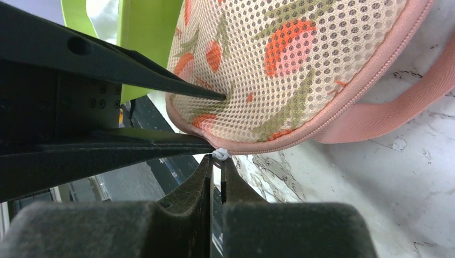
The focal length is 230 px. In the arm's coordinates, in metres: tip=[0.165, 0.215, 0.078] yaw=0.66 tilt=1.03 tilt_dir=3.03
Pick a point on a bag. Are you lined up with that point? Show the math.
Bag: pixel (294, 56)
Spot straight below the gripper: (282, 140)
Offset right in the image: about 0.051 m
Offset up in the image: about 0.061 m
Image right, in the arm's axes = (cos(yaw), sin(yaw)) = (cos(0.66), sin(0.66)) = (0.790, 0.613)
Image up, in the arm's axes = (-sin(yaw), cos(yaw)) = (-0.613, 0.790)
Move = offset right * image right + offset up * image up = 0.051 * (0.790, 0.613) + 0.061 * (-0.613, 0.790) = (0.003, 0.079) m
New position = tip + move = (0.165, 0.215) + (0.003, 0.079) = (0.168, 0.294) m
Length of the move = sqrt(0.003^2 + 0.079^2) = 0.079 m
Lined up (within 0.02 m)? 0.079 >= 0.02, so no
